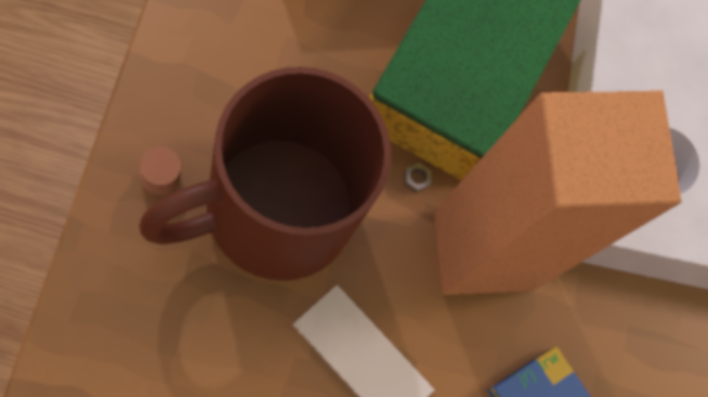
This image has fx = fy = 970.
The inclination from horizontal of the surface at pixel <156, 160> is 0°.
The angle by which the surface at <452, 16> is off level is 0°.
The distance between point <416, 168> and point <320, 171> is 5 cm.
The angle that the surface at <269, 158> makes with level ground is 0°.
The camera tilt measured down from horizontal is 69°.
